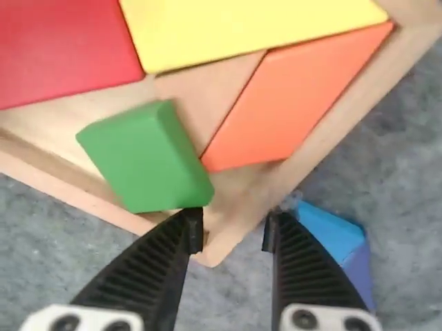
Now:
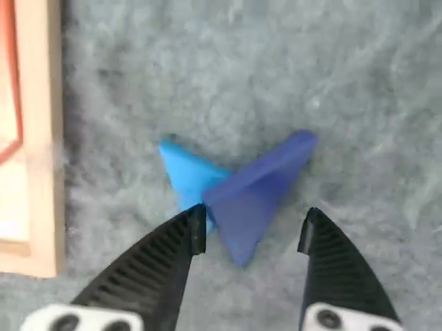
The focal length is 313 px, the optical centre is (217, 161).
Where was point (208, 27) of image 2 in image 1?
out of view
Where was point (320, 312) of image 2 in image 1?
on the gripper
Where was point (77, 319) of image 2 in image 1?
on the gripper
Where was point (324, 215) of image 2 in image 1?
on the gripper
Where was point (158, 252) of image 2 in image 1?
on the gripper
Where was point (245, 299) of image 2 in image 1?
out of view
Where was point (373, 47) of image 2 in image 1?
out of view
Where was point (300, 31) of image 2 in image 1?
out of view
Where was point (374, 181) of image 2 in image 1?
out of view
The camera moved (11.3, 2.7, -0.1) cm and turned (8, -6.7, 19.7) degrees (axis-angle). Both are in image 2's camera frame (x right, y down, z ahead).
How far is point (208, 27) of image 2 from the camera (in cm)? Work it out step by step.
In image 1: out of view, so can't triangulate
Estimated depth ≈ 10.4 cm
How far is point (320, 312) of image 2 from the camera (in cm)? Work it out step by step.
In image 1: it moves with the camera, so can't triangulate
Estimated depth ≈ 7.3 cm
